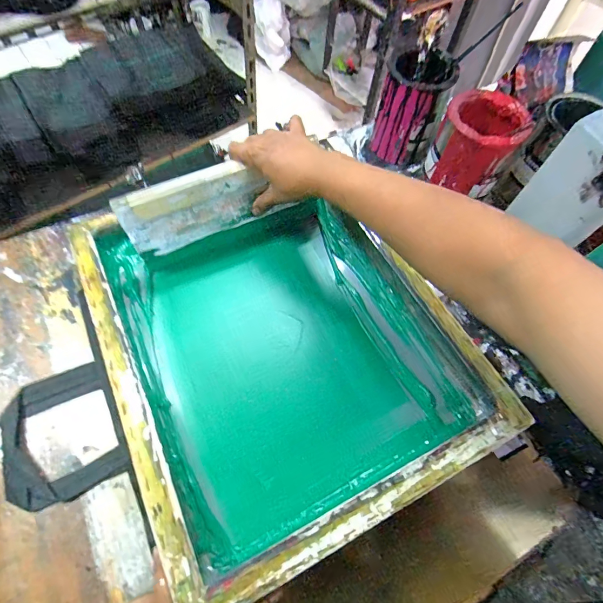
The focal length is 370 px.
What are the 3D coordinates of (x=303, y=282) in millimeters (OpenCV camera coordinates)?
(3, -27, 527)

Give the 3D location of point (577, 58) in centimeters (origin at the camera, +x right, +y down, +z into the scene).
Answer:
(38.9, -34.3, 52.3)

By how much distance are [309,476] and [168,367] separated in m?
0.21

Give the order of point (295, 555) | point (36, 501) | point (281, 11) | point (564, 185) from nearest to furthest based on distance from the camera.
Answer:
point (295, 555) → point (36, 501) → point (564, 185) → point (281, 11)

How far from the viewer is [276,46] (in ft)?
6.88

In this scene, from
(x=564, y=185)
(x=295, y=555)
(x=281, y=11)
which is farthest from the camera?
(x=281, y=11)

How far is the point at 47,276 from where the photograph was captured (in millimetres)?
532

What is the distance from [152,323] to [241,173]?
22.8 cm

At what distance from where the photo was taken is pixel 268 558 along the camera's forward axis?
0.34 metres

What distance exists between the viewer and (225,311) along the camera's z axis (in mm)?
506

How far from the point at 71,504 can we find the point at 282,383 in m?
0.26

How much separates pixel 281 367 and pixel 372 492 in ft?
0.57

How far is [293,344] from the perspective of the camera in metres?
0.48

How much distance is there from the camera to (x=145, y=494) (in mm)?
361

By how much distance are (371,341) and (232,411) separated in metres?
0.20

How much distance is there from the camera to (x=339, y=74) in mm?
1694

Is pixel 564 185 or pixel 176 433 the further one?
pixel 564 185

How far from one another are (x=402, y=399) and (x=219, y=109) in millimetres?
1193

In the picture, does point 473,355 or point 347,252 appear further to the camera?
point 347,252

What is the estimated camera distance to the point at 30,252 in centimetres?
55.0

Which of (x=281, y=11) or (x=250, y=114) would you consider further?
(x=281, y=11)

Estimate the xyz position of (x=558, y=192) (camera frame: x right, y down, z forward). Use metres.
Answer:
(0.333, -0.141, 0.480)

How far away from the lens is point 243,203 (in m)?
0.50
